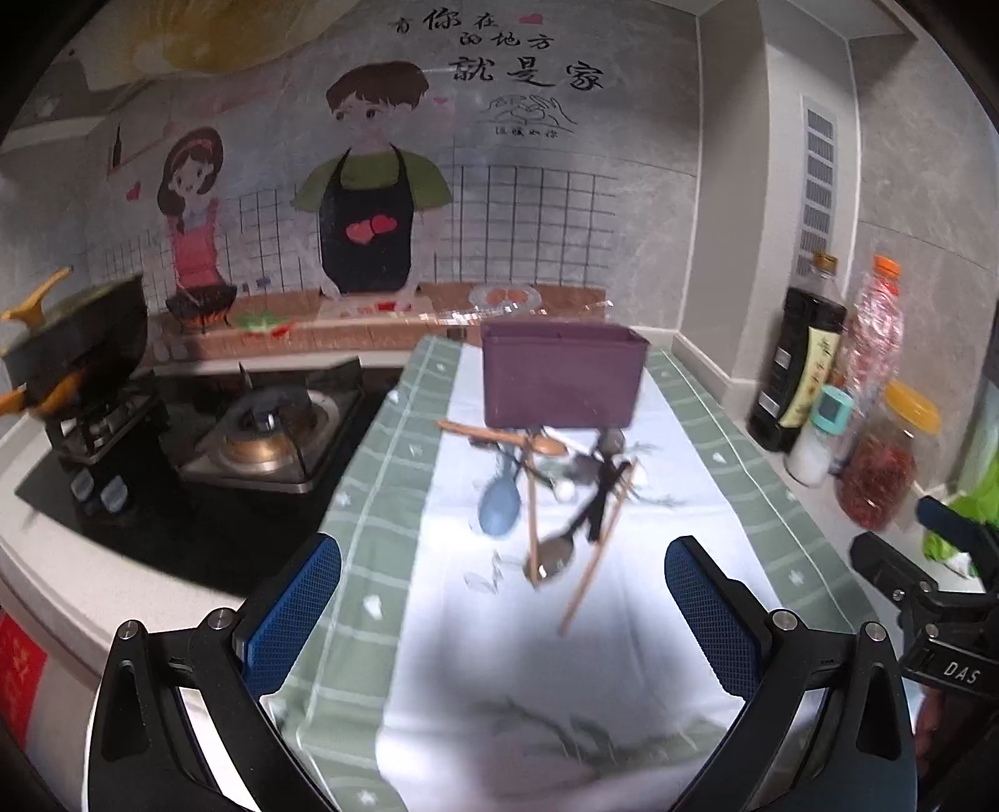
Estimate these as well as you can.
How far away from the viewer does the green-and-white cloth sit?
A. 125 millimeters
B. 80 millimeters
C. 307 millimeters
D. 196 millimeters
D

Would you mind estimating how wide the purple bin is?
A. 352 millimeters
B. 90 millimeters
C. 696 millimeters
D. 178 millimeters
D

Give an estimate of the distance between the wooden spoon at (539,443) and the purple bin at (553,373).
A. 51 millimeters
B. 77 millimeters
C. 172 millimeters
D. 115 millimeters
B

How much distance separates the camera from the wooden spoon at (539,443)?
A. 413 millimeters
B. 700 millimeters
A

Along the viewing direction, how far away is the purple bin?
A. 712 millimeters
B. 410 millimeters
B

